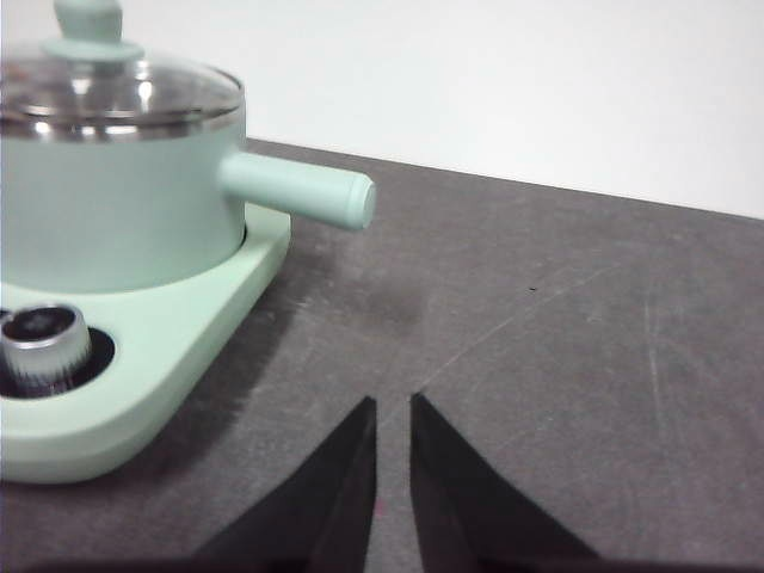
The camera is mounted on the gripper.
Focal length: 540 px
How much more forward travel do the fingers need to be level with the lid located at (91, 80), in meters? About 0.177 meters, forward only.
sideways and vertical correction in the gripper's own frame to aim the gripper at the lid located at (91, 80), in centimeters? It's 14.6 centimeters to the left and 7.0 centimeters up.
